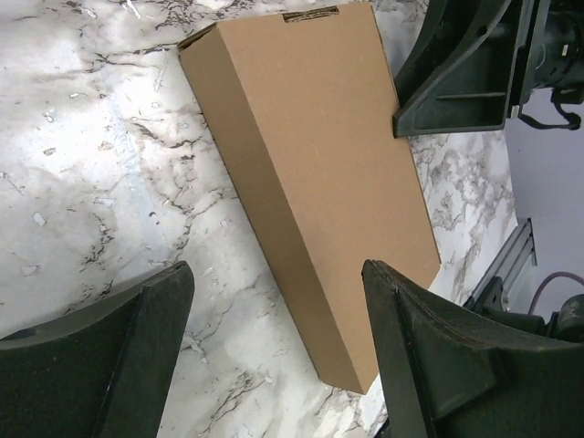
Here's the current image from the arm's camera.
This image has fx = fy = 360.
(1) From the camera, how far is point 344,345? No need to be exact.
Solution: 19 centimetres
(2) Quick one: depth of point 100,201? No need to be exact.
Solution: 14 centimetres
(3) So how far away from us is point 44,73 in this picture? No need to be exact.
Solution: 12 centimetres
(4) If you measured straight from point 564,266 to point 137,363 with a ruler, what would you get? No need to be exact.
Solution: 73 centimetres
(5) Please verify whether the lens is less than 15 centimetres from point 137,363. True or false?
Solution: True
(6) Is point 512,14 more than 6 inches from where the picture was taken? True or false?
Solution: True
